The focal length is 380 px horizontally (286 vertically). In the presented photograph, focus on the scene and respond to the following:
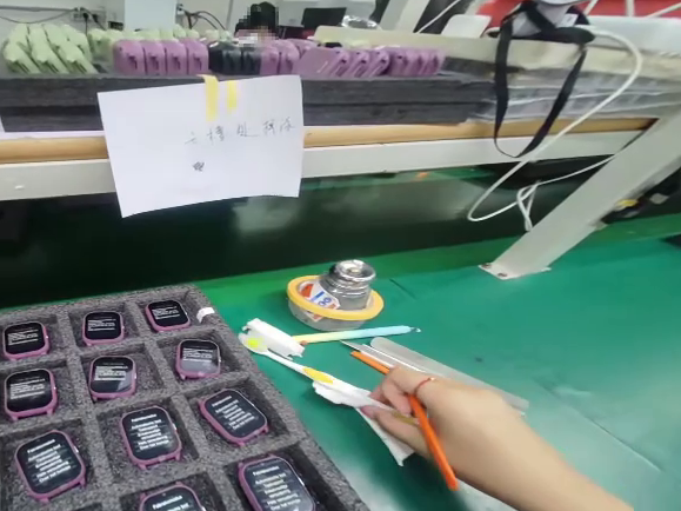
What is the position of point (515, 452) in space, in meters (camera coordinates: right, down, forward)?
(0.098, 0.162, 0.290)

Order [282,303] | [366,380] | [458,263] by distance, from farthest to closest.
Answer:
[458,263] → [282,303] → [366,380]

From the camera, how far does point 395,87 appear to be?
332 millimetres

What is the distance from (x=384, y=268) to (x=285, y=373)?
30.7 centimetres

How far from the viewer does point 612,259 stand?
808 millimetres

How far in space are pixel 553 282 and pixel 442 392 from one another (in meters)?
0.43

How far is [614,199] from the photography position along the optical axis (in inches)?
24.41

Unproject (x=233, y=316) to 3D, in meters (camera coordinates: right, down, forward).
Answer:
(-0.111, 0.091, 0.421)

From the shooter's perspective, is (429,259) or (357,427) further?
(429,259)

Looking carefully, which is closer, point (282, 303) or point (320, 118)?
point (320, 118)

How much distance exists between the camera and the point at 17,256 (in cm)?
49.3

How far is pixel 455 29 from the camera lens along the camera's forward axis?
71.1 cm

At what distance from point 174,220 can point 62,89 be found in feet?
1.73

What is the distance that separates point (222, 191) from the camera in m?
0.28

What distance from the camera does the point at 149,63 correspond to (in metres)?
0.23

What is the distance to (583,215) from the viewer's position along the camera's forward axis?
63.6 cm

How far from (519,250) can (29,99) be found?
0.63 m

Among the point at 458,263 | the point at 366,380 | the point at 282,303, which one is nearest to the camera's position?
the point at 366,380

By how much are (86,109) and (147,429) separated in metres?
0.29

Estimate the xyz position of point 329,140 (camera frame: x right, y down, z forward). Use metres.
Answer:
(-0.011, -0.114, 0.322)

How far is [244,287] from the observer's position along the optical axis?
1.671ft

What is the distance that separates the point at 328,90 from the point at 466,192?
115.3 centimetres

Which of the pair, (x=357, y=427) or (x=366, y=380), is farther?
(x=366, y=380)
